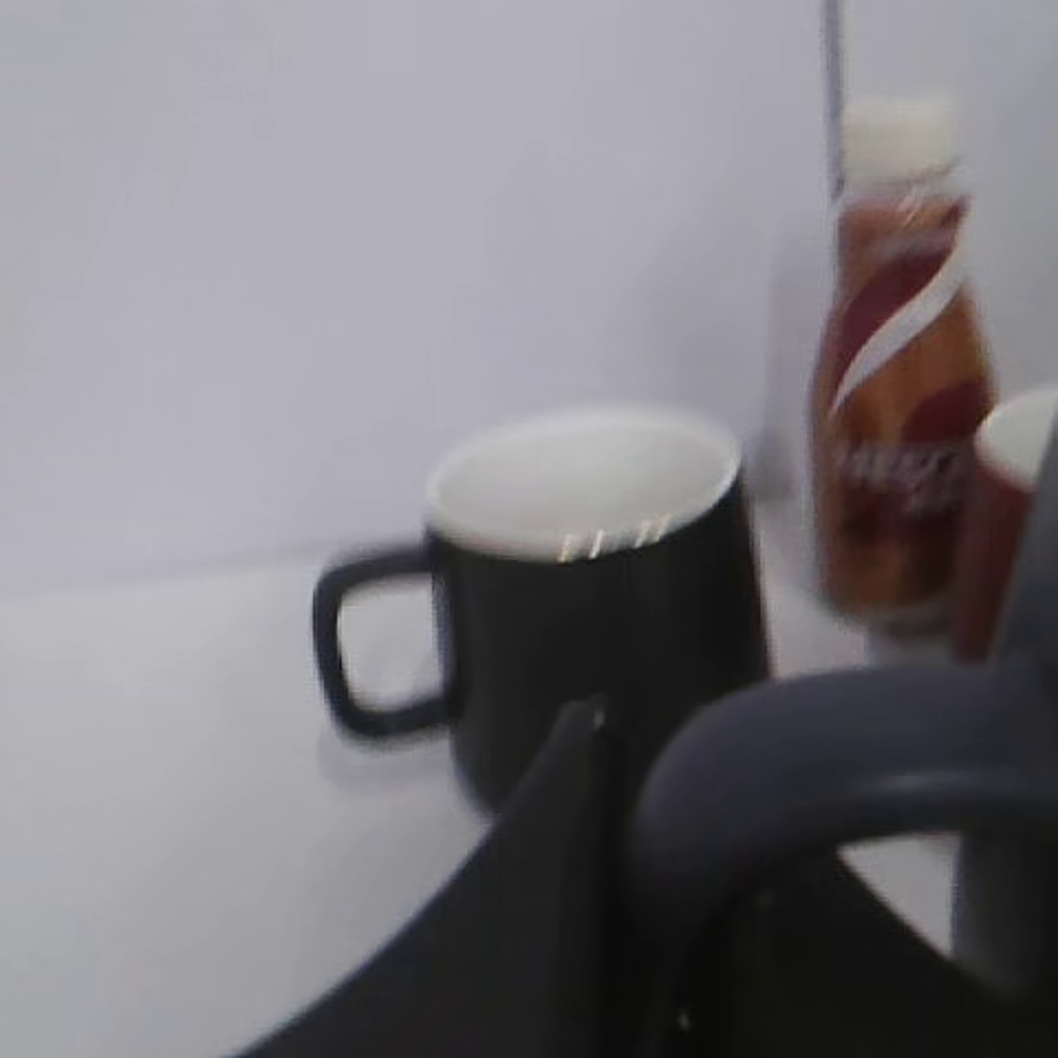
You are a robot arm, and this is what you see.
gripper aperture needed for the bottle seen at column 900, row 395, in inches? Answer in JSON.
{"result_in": 2.0}

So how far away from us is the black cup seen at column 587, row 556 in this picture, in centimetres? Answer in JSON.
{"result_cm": 23.8}

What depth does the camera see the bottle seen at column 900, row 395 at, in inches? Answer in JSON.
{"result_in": 12.5}

